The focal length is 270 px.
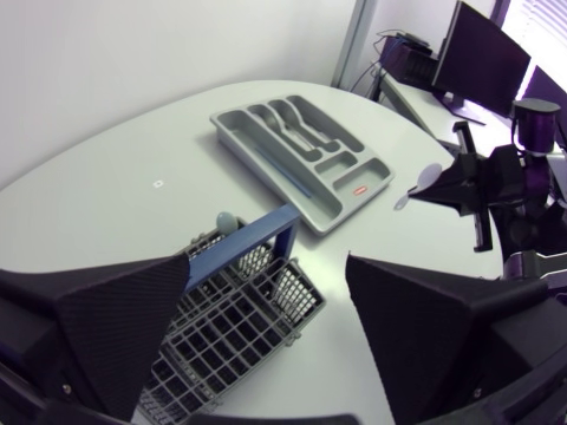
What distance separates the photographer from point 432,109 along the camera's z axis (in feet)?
3.430

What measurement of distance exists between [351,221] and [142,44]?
634 millimetres

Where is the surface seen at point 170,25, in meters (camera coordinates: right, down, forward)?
(-0.281, -0.465, 0.507)

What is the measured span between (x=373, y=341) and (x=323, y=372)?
0.307m

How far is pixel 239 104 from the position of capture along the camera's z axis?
0.711 metres

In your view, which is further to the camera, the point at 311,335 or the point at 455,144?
the point at 455,144

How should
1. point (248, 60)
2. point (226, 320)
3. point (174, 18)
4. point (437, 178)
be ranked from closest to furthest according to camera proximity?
point (226, 320)
point (437, 178)
point (174, 18)
point (248, 60)

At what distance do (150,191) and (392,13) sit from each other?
1.709m

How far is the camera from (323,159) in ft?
1.783

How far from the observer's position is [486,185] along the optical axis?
0.790 feet

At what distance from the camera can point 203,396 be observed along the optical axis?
19.4 centimetres

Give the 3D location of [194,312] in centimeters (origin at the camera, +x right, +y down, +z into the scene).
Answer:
(-8.6, 9.9, 24.0)

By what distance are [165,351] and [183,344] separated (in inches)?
0.74

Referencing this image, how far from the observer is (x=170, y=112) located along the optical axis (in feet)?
2.082

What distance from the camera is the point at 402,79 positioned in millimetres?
1153

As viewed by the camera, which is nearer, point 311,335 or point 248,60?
point 311,335

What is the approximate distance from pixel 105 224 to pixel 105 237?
28 mm

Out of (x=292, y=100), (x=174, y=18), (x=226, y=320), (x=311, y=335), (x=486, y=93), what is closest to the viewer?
(x=226, y=320)

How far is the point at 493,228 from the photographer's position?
0.596 metres

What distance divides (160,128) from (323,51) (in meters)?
0.894

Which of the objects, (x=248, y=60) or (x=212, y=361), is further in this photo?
(x=248, y=60)

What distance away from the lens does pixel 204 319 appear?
236mm

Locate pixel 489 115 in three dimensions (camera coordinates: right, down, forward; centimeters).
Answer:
(139.9, -61.6, 131.8)
